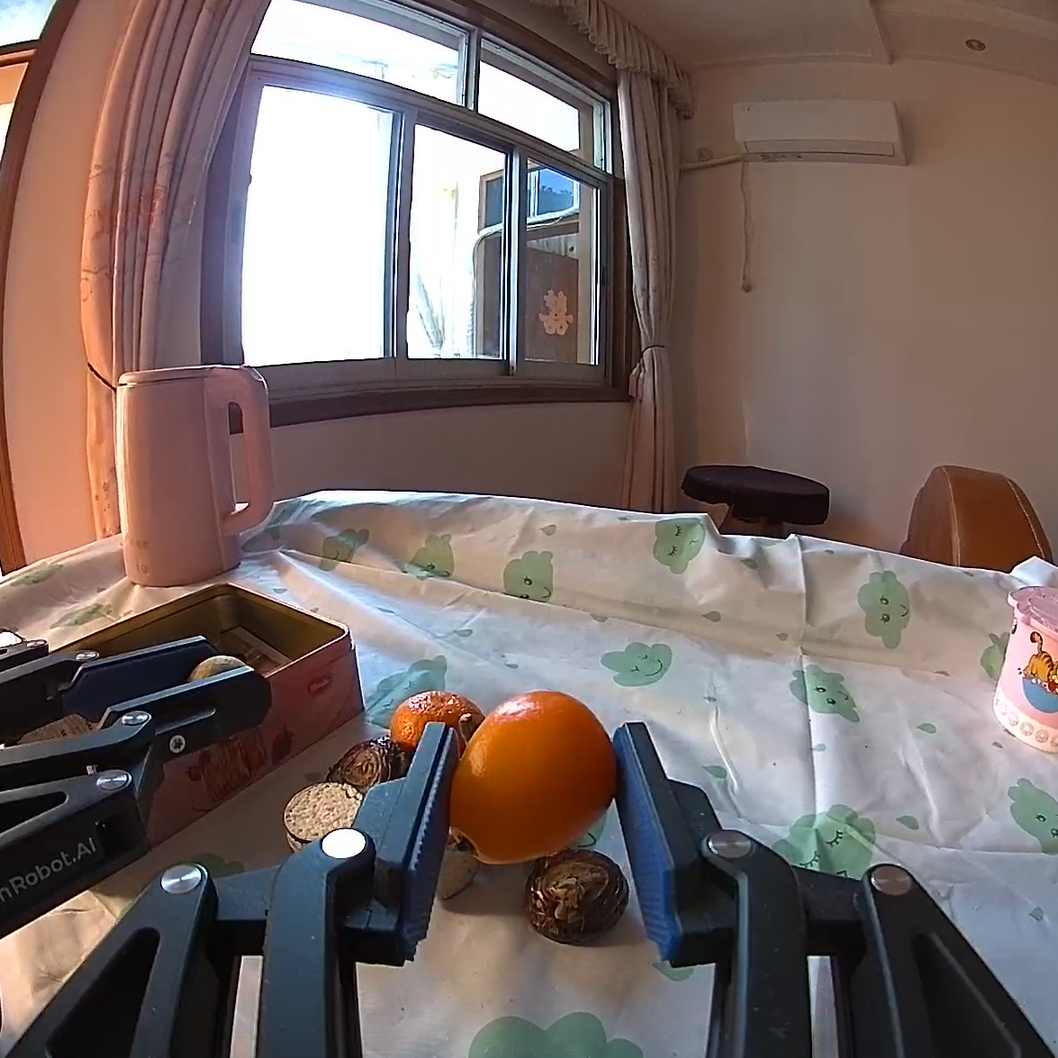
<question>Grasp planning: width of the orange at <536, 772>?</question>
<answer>0.036 m.</answer>
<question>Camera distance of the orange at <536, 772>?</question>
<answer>0.103 m.</answer>
